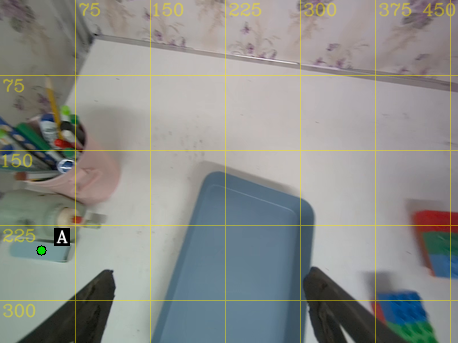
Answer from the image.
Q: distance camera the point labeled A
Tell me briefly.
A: About 267 millimeters.
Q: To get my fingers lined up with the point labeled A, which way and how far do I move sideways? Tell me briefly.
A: 236 millimeters to the left, more or less.
